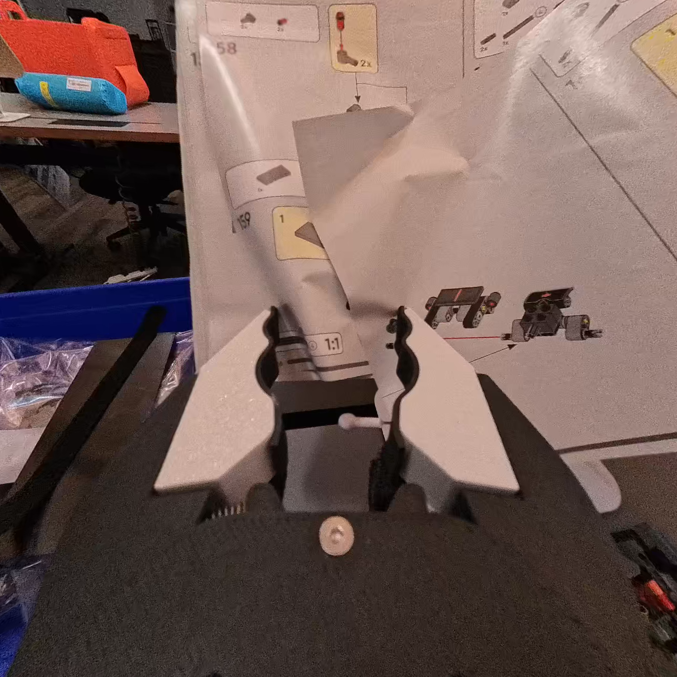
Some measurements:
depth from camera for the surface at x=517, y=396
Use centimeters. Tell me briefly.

From the lens, the surface at x=517, y=396 is about 14.0 centimeters away.

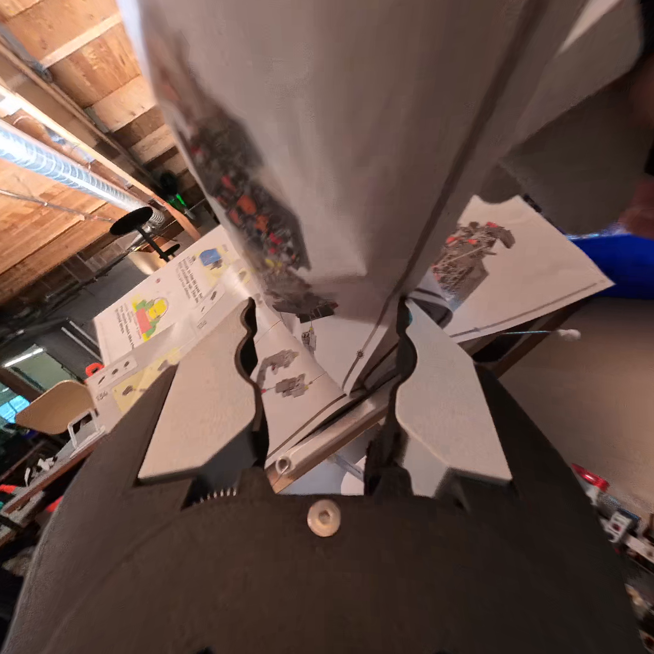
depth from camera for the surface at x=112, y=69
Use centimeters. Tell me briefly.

From the lens, the surface at x=112, y=69 is about 299.8 centimeters away.

